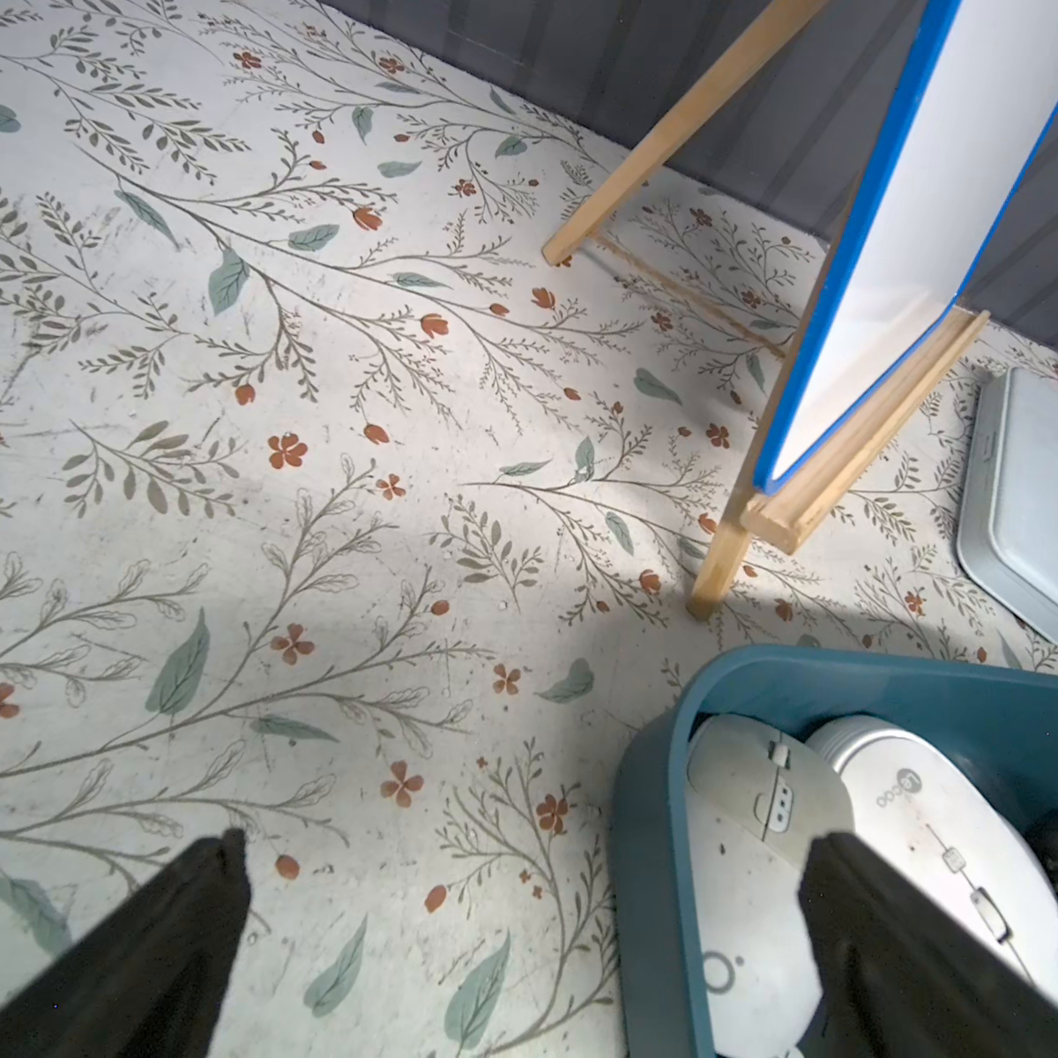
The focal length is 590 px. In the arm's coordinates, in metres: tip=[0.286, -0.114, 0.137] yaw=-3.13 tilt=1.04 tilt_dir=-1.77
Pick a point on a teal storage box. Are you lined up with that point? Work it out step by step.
Teal storage box: pixel (1038, 740)
Spot straight below the gripper: (395, 885)
Offset right in the picture ≈ 0.283 m
Offset up in the picture ≈ 0.054 m
Picture right, in the arm's axes = (cos(yaw), sin(yaw)) = (cos(-3.13), sin(-3.13)) = (-1.000, -0.012)
Picture up, in the arm's axes = (-sin(yaw), cos(yaw)) = (0.012, -1.000)
Move = offset right × picture right + offset up × picture up = 0.283 × (-1.000, -0.012) + 0.054 × (0.012, -1.000) = (-0.282, -0.057) m
New position = tip + move = (0.286, -0.114) + (-0.282, -0.057) = (0.004, -0.171) m
Distance to move = √((-0.282)² + (-0.057)²) = 0.288 m
Lined up (within 0.02 m)? 0.288 ≥ 0.02, so no
